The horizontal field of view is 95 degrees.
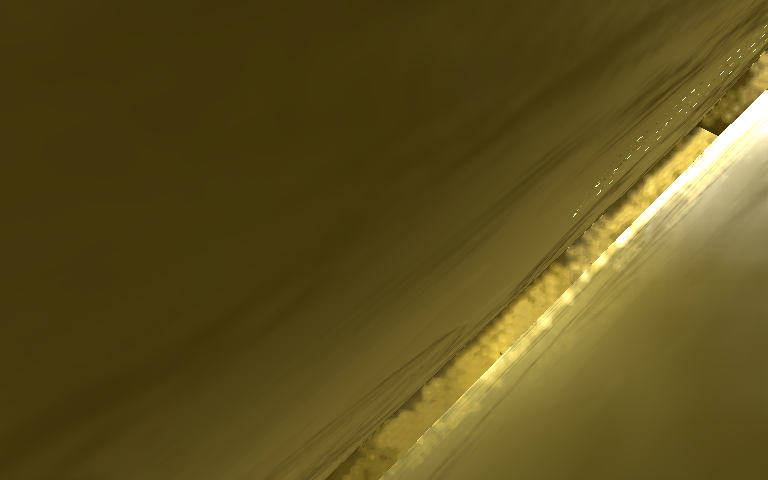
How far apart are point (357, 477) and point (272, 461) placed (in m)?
1.217

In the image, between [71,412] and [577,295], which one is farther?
[577,295]

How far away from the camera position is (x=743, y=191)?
0.204m

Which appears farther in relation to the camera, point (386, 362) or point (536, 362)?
point (386, 362)

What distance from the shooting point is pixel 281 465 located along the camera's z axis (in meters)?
0.690

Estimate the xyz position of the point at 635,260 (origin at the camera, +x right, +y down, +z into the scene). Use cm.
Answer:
(26.3, 2.1, 36.8)

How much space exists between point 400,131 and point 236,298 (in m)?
0.147

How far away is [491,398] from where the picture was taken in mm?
418

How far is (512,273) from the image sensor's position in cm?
112.4

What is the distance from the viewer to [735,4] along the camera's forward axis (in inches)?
25.24

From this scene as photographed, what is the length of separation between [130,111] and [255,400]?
326 millimetres

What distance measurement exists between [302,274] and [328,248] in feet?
0.088

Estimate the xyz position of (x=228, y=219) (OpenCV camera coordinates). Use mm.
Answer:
(-77, -10, 173)

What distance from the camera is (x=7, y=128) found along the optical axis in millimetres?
97

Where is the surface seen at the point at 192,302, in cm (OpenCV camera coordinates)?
(-10.7, 3.5, 19.6)

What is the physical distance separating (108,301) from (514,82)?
29.7cm

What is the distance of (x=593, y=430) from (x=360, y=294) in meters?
0.272

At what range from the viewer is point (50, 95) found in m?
0.099

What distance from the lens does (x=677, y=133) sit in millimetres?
1881

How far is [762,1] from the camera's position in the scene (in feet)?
2.704

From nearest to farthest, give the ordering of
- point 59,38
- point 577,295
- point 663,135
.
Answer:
point 59,38, point 577,295, point 663,135

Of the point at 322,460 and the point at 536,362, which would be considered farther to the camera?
the point at 322,460

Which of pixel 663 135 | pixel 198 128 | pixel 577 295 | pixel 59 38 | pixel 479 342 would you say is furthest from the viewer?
pixel 479 342
